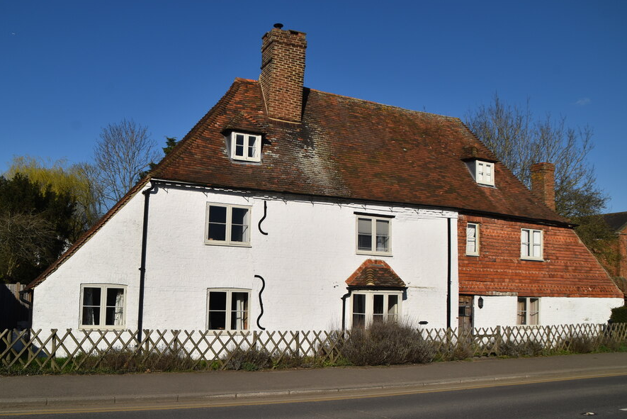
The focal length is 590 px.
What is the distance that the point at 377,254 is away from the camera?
67.5ft

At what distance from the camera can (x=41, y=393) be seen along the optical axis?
38.2ft

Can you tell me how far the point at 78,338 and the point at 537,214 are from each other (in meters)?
18.3

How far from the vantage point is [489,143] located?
38105mm

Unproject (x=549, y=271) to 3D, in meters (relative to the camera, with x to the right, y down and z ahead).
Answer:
(9.76, 2.58, 24.50)

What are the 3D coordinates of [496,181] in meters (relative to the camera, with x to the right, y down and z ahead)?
(7.85, -1.19, 25.46)

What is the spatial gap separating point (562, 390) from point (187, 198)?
1153cm

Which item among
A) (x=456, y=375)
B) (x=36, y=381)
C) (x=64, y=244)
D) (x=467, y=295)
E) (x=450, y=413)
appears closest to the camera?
(x=450, y=413)

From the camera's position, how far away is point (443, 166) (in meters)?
24.3

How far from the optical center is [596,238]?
120 ft

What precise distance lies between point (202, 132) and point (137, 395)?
10.2m

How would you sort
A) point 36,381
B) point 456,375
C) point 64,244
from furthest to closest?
point 64,244 → point 456,375 → point 36,381

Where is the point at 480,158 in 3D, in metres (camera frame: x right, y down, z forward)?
(6.99, -2.13, 24.78)

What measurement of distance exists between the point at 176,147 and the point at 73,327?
658 centimetres

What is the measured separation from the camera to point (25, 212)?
29190mm

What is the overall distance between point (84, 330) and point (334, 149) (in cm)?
1101

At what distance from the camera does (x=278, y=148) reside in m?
20.7

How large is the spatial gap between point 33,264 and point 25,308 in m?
5.67

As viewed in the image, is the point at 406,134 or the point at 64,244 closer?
the point at 406,134

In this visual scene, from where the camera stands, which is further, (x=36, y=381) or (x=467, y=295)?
(x=467, y=295)

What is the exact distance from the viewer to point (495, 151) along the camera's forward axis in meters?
37.9

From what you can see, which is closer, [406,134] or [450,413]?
[450,413]

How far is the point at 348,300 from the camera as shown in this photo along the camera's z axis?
781 inches
